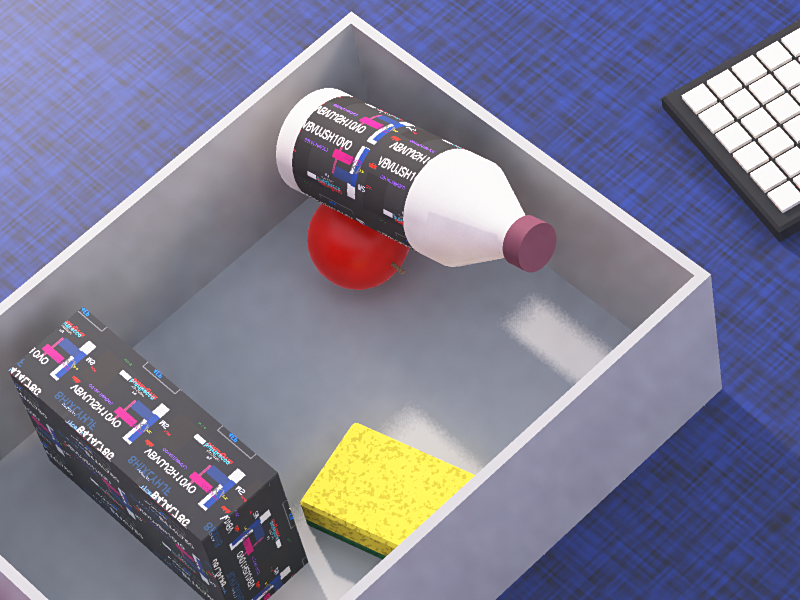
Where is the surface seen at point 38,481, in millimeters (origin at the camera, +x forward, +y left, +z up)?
(1890, 219, -110)

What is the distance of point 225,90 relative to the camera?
2046 mm

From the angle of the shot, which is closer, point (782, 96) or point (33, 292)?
point (33, 292)

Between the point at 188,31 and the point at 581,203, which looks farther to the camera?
the point at 188,31

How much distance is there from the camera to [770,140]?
6.369 feet

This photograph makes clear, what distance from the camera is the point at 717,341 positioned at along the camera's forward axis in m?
1.822

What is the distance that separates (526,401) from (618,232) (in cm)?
13.0

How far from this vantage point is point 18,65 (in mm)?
2083

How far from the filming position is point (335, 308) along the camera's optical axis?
1.932 meters

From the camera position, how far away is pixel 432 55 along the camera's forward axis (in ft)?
6.689

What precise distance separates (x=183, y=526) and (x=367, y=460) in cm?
14.3

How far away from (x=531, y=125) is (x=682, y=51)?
4.36 inches

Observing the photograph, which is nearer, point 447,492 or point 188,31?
point 447,492

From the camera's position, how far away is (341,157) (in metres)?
1.835

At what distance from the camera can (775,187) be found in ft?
6.313

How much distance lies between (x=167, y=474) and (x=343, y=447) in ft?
0.427

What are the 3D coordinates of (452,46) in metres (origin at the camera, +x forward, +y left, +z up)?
(2.041, -0.034, 0.166)

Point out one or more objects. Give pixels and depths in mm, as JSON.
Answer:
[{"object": "box", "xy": [159, 463], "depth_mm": 1763}, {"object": "bottle", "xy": [407, 184], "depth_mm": 1798}]
